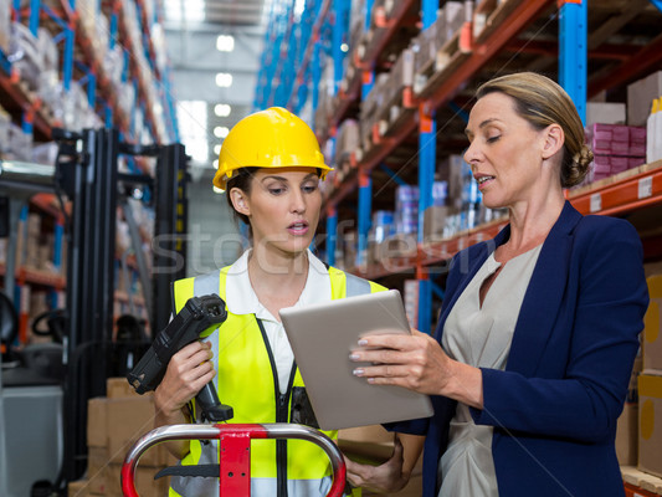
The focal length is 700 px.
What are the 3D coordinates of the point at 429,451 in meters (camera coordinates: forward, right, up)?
(1.60, 0.23, -0.47)

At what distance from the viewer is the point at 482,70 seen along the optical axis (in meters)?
4.24

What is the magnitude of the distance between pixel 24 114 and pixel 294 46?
796 centimetres

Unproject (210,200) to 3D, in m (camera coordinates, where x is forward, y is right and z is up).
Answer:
(25.78, -4.47, 1.77)

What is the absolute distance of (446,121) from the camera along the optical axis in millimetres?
5264

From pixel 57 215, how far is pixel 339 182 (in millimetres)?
3683

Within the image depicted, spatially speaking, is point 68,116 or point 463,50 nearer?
point 463,50

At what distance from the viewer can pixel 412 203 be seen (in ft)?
18.5

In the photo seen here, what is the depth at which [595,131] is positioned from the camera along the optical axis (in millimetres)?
2668

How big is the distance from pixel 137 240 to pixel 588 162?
3.29m

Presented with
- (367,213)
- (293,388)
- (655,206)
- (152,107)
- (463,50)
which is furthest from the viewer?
(152,107)

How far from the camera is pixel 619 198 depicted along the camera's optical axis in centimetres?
230

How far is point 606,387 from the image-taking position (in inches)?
49.9

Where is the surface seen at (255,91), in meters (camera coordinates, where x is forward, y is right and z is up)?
(27.98, -3.05, 6.32)

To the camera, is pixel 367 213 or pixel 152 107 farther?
pixel 152 107

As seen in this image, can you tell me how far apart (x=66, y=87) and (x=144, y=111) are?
8549 millimetres

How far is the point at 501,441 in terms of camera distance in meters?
1.41

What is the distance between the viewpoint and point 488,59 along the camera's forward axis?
381cm

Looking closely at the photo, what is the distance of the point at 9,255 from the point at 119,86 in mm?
8142

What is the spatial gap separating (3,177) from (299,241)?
267 cm

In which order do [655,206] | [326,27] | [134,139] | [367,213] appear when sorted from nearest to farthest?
[655,206], [367,213], [326,27], [134,139]

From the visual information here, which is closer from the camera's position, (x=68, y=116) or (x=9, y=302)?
(x=9, y=302)

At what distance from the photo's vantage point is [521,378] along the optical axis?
129cm
